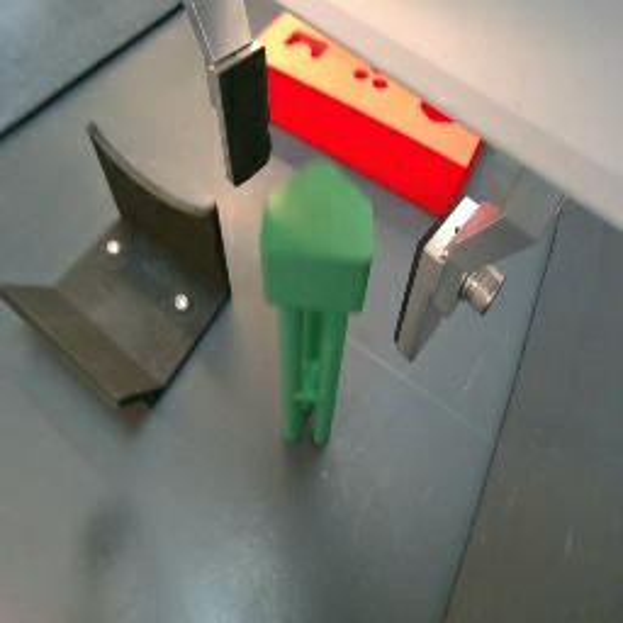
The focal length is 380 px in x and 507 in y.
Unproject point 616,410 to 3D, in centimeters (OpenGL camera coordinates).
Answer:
(17.6, -4.2, -21.1)

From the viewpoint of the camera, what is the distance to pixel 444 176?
0.321 m

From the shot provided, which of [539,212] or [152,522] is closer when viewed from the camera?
[539,212]

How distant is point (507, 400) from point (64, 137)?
17.63 inches

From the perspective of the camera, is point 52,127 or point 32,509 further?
point 52,127

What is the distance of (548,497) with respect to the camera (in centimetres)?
20.8

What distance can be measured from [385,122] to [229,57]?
9.08 inches

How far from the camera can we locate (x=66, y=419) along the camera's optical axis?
258 mm

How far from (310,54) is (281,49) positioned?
29 millimetres

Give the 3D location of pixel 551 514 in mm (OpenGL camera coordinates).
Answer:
(133, -82, -202)

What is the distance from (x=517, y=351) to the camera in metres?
0.290

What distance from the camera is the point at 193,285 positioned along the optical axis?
30.0cm

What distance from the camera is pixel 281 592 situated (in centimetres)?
21.8

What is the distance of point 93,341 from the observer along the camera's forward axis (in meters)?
0.263

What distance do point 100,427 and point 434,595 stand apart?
0.227 meters

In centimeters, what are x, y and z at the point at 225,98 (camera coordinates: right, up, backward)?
(-2.7, 5.4, -12.9)

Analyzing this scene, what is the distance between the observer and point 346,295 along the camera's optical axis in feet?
0.463

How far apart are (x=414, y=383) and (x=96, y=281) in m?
0.254

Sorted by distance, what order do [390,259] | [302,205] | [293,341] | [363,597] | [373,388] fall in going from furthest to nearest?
[390,259] → [373,388] → [363,597] → [293,341] → [302,205]

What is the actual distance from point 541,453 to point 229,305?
0.225 meters

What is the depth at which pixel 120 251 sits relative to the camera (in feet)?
1.028

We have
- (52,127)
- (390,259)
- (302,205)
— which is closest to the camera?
(302,205)

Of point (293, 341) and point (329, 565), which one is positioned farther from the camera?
point (329, 565)
